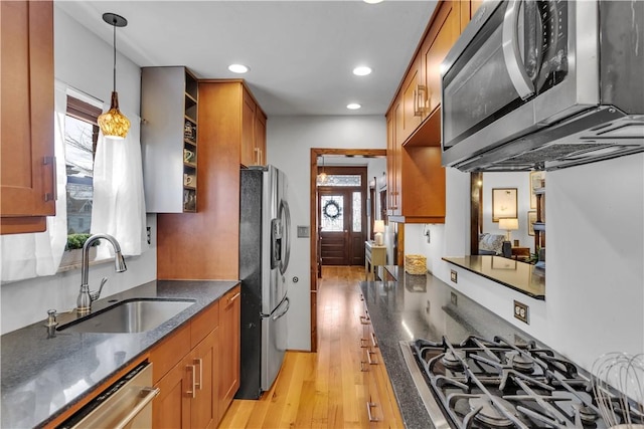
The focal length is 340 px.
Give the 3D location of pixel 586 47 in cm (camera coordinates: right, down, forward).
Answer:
(43, -27, 56)

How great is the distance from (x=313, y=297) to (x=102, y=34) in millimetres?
2732

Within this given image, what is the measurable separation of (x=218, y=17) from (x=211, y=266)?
1.73 metres

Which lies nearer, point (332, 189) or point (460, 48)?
point (460, 48)

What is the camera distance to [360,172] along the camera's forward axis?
854 cm

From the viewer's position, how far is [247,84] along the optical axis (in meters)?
2.75

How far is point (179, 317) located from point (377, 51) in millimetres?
1952

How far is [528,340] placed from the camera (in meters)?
1.39

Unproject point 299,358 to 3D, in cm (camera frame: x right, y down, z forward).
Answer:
(-22, 142, 334)

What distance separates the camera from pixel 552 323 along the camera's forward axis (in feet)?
4.21

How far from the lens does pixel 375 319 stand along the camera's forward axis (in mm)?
1728

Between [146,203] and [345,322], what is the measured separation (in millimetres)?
2950

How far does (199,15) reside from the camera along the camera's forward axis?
1.78m

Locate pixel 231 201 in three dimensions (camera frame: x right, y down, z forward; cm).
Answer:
(-71, -10, 267)

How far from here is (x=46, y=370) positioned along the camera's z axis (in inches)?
43.8

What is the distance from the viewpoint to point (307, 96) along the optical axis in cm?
299

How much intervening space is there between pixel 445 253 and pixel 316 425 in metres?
1.49

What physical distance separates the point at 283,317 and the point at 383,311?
4.83ft

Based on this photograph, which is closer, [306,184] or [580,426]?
[580,426]

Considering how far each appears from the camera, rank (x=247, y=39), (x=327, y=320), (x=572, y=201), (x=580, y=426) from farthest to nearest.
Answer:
(x=327, y=320) > (x=247, y=39) > (x=572, y=201) > (x=580, y=426)

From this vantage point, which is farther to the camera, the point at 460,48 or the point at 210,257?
the point at 210,257

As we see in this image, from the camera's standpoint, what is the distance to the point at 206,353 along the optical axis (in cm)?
199

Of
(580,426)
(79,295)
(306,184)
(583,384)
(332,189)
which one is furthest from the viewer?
(332,189)
